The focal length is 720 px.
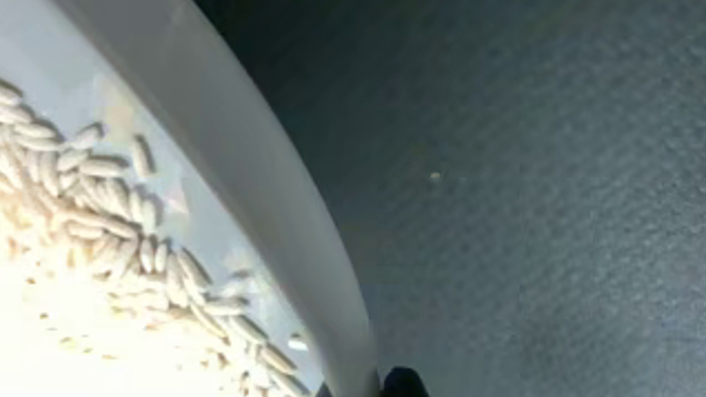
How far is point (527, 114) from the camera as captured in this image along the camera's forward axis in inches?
7.64

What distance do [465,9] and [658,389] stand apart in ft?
0.473

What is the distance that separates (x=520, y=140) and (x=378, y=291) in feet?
0.208

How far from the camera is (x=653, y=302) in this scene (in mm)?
222

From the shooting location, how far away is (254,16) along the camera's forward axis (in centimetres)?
18.6

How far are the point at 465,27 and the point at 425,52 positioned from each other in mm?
12

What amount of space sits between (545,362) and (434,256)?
0.180 feet

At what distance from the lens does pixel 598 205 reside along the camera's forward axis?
0.207 m

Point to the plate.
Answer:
[189,105]

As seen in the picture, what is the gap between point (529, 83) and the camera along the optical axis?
0.190 meters

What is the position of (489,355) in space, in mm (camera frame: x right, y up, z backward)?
(44, -50, -233)

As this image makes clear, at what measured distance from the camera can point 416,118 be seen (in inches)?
7.71

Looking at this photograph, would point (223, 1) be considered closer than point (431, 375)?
Yes

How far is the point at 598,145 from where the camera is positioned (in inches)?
7.80

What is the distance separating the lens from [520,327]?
8.94 inches

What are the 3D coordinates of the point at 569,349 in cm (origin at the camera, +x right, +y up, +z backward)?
(6.9, -4.8, -23.1)
